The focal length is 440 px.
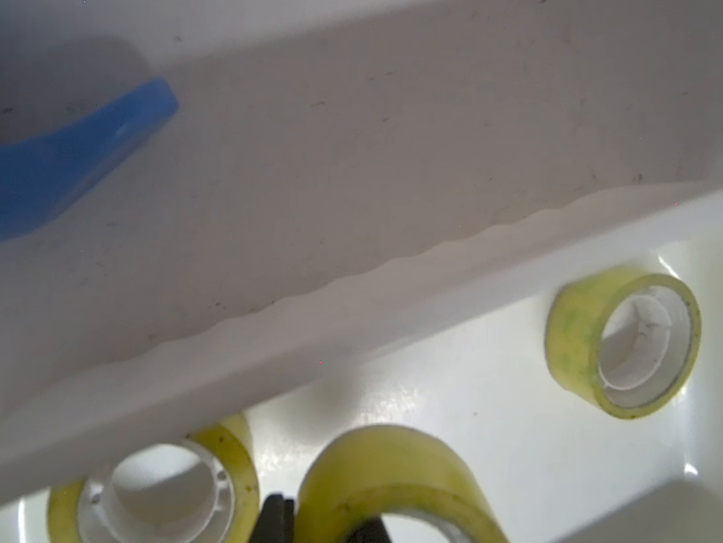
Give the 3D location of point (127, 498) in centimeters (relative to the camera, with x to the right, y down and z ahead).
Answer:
(-6.5, 5.9, 11.9)

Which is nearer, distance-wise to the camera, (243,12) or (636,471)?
(243,12)

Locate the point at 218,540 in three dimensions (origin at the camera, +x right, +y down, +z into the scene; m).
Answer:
(-0.037, 0.064, 0.113)

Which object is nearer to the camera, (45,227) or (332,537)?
(332,537)

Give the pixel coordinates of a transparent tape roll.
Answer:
(407, 475)

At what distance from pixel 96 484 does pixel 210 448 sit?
0.099 feet

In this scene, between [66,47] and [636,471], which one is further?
[636,471]

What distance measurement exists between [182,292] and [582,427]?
14.1cm

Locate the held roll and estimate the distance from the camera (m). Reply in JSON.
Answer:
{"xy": [152, 523], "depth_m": 0.121}

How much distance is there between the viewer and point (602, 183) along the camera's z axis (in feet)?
0.50

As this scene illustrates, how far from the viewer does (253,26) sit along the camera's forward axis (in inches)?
4.33

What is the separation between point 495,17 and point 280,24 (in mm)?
62

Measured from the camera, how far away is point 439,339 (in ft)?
0.46

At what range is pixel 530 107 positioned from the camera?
13.9 cm

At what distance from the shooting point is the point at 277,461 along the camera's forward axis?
131 millimetres

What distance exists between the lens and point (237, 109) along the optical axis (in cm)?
11.2

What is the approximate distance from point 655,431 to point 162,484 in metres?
0.17

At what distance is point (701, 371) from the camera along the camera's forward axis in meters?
0.17

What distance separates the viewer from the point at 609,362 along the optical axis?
155 millimetres
